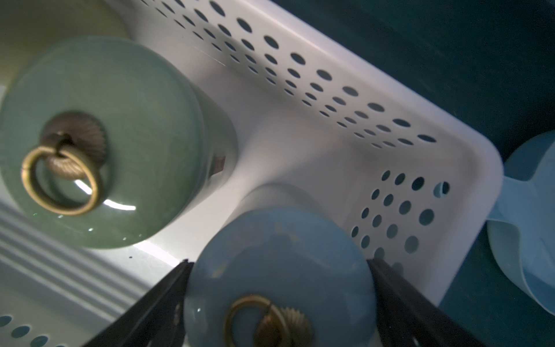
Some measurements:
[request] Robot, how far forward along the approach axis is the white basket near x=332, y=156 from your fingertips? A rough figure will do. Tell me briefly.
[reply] Approx. 3 in.
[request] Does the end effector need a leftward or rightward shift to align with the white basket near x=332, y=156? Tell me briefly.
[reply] Right, as far as I can tell.
